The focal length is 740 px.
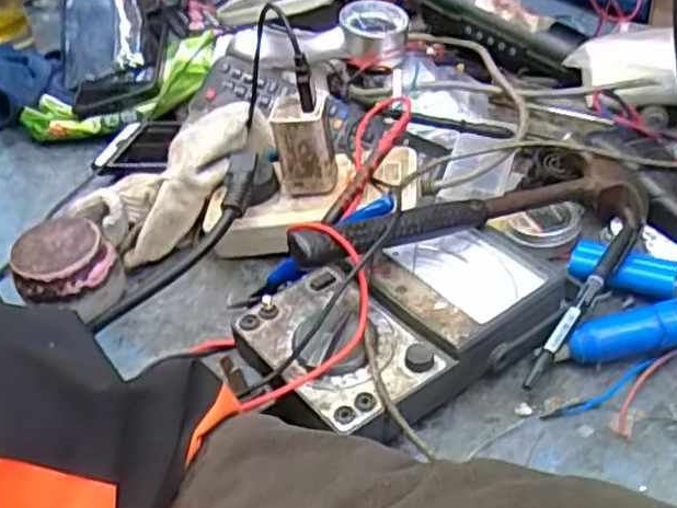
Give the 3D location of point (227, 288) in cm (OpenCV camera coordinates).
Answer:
(-7.6, 2.5, 52.0)

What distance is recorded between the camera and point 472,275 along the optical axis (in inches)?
18.29

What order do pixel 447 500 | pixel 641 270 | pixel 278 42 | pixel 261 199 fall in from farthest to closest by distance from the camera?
pixel 278 42, pixel 261 199, pixel 641 270, pixel 447 500

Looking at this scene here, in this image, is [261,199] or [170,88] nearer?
[261,199]

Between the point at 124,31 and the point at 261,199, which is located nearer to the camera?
the point at 261,199

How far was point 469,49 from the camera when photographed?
2.244ft

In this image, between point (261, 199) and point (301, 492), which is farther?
point (261, 199)

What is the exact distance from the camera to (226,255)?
1.762 feet

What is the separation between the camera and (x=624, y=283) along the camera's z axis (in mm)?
460

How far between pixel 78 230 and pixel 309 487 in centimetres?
28.8

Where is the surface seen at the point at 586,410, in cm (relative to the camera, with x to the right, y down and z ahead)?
(13.9, 8.7, 39.7)

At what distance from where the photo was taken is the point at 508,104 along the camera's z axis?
607mm

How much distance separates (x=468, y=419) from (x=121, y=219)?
28.1 centimetres

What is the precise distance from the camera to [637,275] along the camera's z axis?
45.7 centimetres

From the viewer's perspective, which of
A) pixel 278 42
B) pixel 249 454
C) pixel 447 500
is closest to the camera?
pixel 447 500

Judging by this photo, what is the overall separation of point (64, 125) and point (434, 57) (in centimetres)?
33.5

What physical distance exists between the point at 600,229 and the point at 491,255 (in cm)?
10.2

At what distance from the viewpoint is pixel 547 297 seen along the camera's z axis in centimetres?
42.7

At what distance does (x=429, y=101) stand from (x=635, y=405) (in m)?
0.325

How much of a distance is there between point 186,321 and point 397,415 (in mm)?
184

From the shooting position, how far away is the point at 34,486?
0.247 meters

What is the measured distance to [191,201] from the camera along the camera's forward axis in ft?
1.770

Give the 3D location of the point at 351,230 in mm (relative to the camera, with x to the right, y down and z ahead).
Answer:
(8, -13, 420)
